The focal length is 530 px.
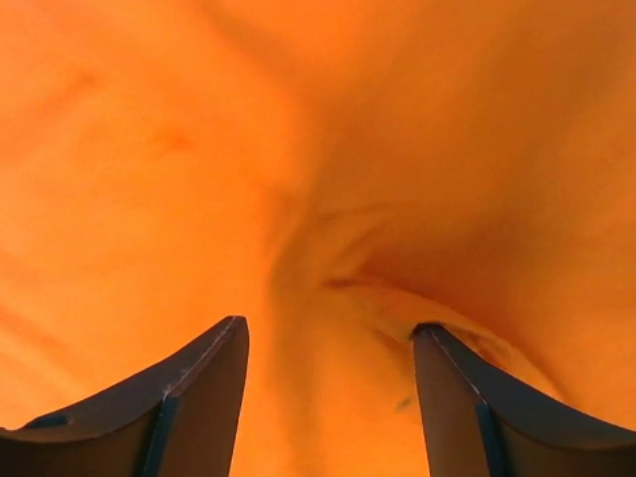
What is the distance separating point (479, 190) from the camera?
14.3cm

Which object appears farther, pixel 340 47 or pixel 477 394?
pixel 340 47

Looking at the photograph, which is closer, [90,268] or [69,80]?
[69,80]

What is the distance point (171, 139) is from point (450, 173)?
85mm

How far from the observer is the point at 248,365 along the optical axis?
0.607ft

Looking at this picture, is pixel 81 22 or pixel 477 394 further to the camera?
pixel 81 22

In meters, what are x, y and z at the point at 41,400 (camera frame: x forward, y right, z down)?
(0.217, -0.114, 0.067)

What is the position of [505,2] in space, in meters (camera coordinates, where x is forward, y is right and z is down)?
(0.130, 0.046, -0.058)

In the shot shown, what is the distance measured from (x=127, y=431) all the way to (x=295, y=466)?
143mm

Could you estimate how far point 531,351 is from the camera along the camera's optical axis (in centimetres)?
15.4

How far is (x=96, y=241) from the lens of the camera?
185 millimetres

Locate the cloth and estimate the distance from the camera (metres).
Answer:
(175,117), 0.162 metres

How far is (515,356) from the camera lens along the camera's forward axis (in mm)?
155

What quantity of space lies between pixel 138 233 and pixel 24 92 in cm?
5.7

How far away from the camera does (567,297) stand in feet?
0.475

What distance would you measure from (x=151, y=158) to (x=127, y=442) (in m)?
0.120

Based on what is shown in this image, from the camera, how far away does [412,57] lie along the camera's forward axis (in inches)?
5.48

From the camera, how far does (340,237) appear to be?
0.159m
